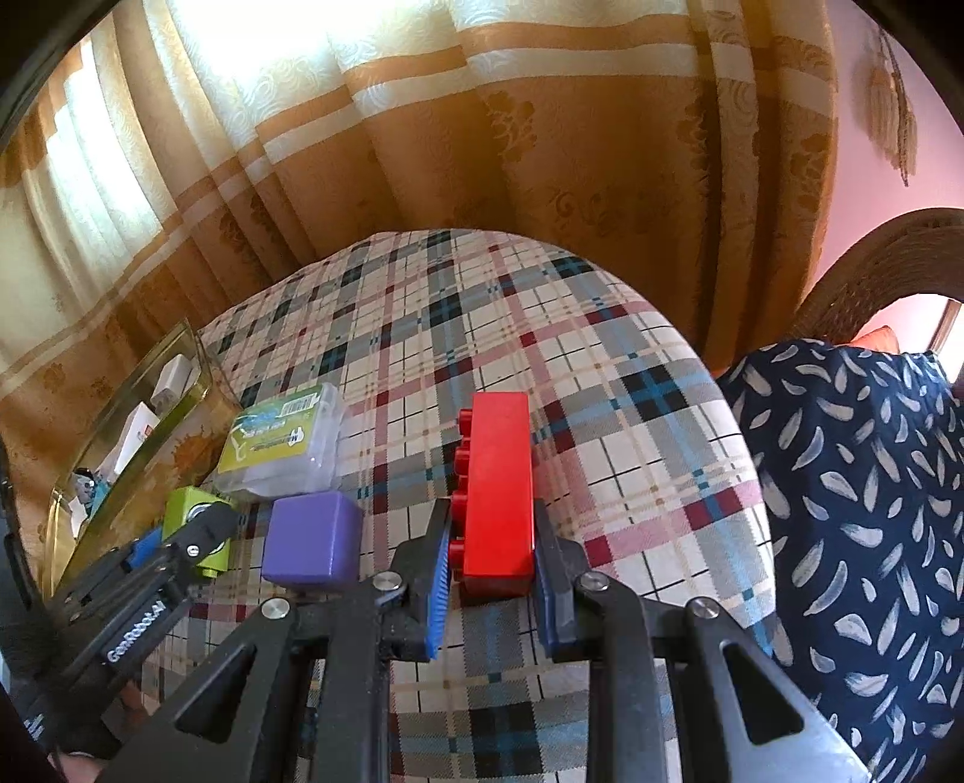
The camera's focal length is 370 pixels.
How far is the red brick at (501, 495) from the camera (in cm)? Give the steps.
Real span ~ 2.4 cm
Opposite edges: (450, 495), (534, 495)
Span in the image = 534 - 450 = 84 px
Depth = focal length * real span / span in the image = 370 * 2.4 / 84 = 10.6 cm
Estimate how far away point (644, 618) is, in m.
0.06
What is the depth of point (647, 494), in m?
0.12
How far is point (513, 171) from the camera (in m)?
0.32
